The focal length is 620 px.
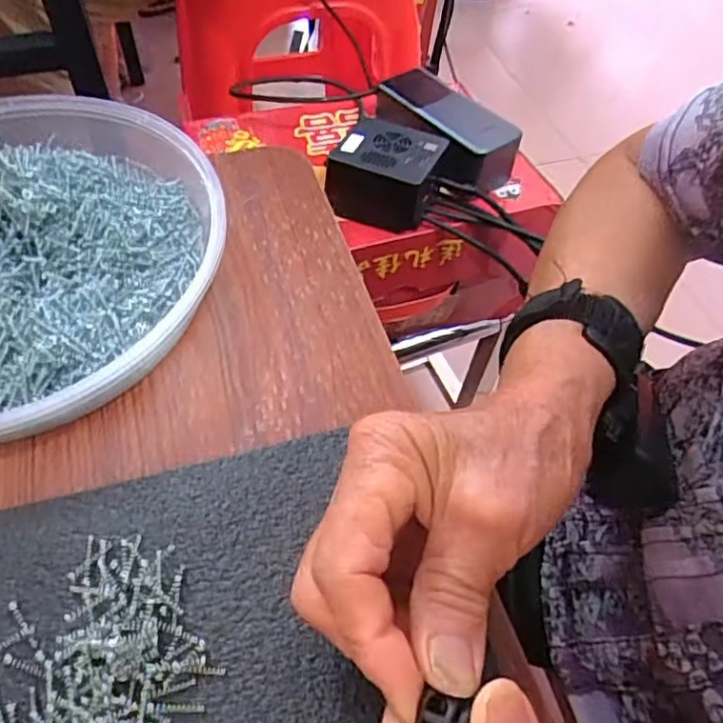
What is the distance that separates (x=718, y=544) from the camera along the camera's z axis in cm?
28.3

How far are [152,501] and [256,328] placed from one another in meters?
0.112

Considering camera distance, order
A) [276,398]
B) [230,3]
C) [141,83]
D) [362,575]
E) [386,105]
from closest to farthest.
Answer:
[362,575] < [276,398] < [386,105] < [230,3] < [141,83]

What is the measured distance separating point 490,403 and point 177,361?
17.3 centimetres

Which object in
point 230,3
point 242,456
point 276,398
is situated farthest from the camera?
point 230,3

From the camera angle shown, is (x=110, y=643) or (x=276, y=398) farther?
(x=276, y=398)

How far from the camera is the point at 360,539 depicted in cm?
18.5

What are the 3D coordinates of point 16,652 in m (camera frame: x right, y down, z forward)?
(-0.128, 0.108, 0.230)

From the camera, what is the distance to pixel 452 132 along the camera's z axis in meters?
0.491

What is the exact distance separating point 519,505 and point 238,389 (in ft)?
0.548

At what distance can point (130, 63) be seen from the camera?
115.4 centimetres

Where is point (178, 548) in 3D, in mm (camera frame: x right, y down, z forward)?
(-76, 77, 256)

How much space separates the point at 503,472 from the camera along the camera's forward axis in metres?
0.196

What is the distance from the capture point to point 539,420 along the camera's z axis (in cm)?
21.1

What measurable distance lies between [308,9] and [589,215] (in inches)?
23.28

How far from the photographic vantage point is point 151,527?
0.855 ft

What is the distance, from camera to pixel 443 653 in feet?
0.615

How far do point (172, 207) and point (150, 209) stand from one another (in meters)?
0.013

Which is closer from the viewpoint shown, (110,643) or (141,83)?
(110,643)

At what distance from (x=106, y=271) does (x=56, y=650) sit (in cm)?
18.6

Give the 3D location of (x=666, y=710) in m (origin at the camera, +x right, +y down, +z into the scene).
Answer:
(0.139, 0.159, 0.296)

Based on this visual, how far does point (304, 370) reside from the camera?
321 mm

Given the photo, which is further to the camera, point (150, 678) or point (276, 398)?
point (276, 398)
